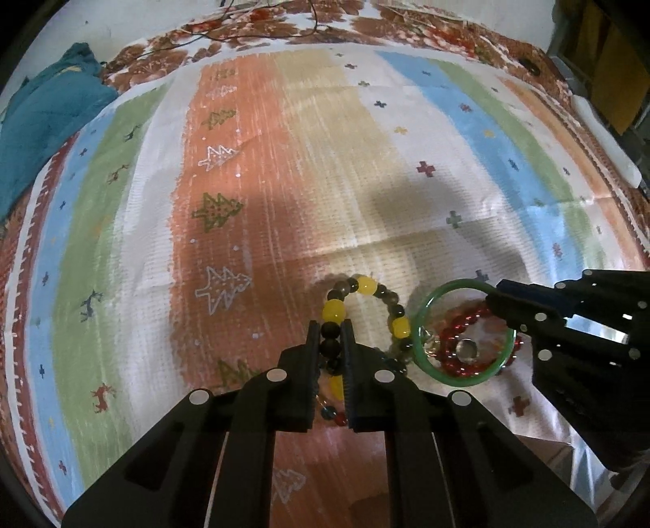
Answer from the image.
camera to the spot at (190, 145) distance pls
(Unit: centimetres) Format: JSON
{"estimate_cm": 21.2}
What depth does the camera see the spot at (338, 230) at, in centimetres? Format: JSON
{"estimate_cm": 18.5}
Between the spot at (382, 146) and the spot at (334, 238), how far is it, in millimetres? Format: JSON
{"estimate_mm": 117}
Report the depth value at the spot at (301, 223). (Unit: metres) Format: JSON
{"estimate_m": 0.185}
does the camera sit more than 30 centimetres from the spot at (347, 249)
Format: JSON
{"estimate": false}
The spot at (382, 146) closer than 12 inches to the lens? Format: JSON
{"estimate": true}
